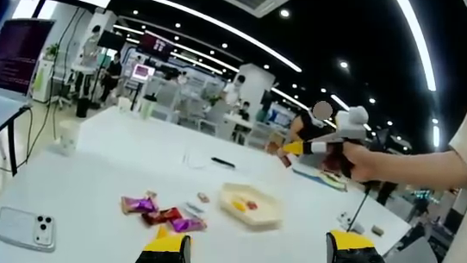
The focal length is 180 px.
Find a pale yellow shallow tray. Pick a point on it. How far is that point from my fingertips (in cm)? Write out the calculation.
Where the fingertips would meet: at (251, 220), depth ≈ 12.4 cm
Pale yellow shallow tray: at (267, 215), depth ≈ 54.2 cm
Ahead = object depth - fingertip depth = 54.2 - 12.4 = 41.8 cm
Right of the fingertips ≈ 4.2 cm
Down from the fingertips ≈ 15.2 cm
Total distance = √(ahead² + right² + down²) = √(41.8² + 4.2² + 15.2²) = 44.7 cm
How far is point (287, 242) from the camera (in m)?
0.449
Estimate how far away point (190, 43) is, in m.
4.983
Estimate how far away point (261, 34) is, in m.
3.552
